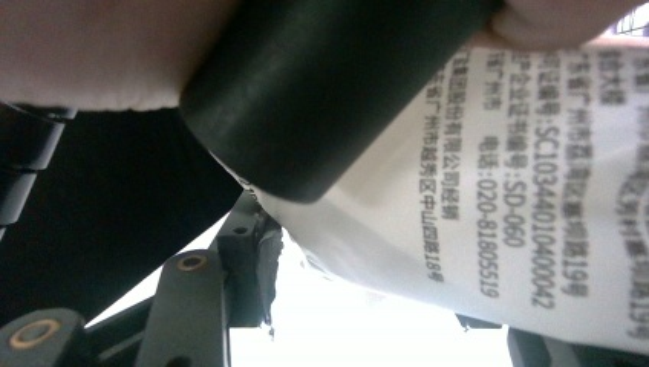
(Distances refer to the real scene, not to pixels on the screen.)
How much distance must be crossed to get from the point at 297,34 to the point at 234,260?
53 mm

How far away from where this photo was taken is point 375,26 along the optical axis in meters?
0.04

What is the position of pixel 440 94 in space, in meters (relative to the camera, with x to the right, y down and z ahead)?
(0.019, -0.015, 0.054)

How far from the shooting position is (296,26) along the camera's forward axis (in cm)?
4.3

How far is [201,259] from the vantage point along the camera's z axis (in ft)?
0.24

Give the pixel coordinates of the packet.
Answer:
(473,199)

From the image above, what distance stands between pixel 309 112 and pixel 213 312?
0.130 feet

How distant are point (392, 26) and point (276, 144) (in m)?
0.02

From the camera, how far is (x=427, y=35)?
1.72 inches

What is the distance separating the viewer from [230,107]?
48mm

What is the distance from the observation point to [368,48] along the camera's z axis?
4.3cm

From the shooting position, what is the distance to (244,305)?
0.08 metres

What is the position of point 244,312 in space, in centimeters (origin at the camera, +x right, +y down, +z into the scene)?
(-1.9, 3.1, 7.9)

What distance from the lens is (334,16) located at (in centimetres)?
4.1
